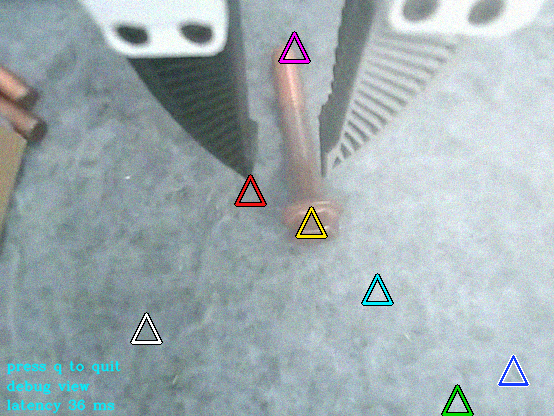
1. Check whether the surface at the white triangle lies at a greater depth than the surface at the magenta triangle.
No
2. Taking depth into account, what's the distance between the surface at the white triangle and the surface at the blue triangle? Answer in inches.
4.6
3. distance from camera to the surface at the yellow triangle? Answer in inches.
4.7
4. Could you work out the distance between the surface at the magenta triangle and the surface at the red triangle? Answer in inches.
2.4
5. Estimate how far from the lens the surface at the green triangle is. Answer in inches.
4.7
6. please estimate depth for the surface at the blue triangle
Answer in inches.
4.7
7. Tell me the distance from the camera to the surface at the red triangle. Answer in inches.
5.6
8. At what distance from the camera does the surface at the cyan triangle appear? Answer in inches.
5.1
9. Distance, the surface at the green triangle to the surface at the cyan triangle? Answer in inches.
1.6
